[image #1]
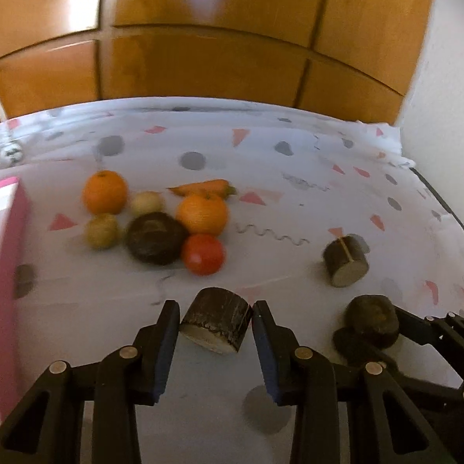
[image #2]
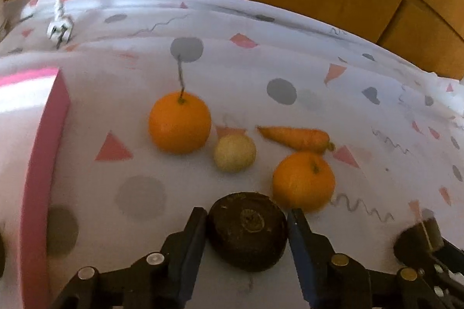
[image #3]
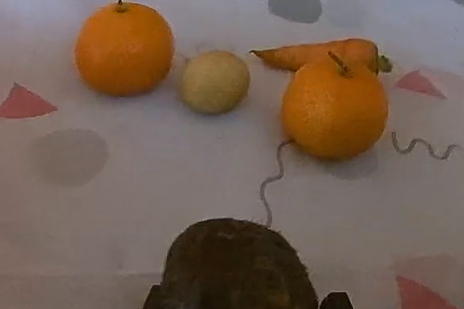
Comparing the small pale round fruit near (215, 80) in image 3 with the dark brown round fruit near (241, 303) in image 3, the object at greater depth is the small pale round fruit.
